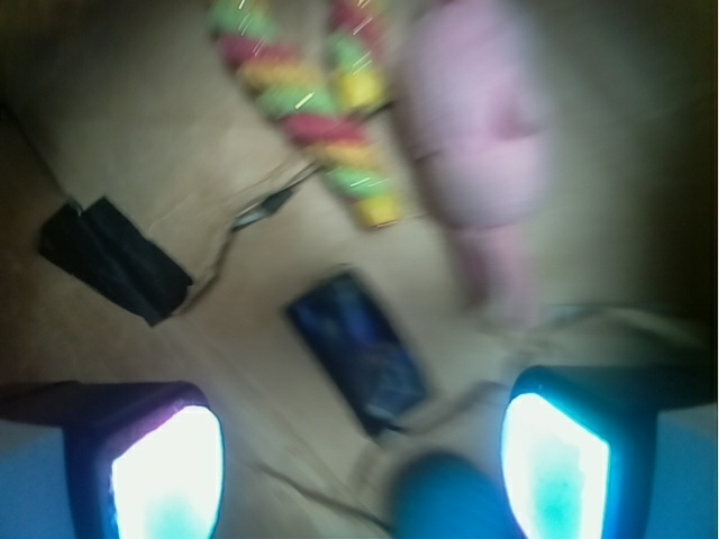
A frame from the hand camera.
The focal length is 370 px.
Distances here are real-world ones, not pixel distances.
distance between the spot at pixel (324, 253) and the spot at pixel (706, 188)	154 mm
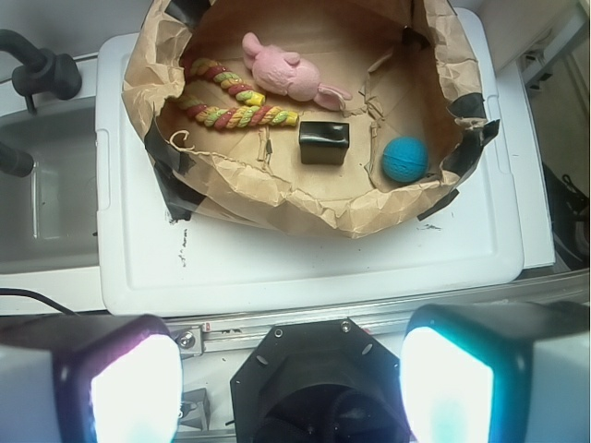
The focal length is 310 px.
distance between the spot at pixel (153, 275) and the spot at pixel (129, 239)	43 mm
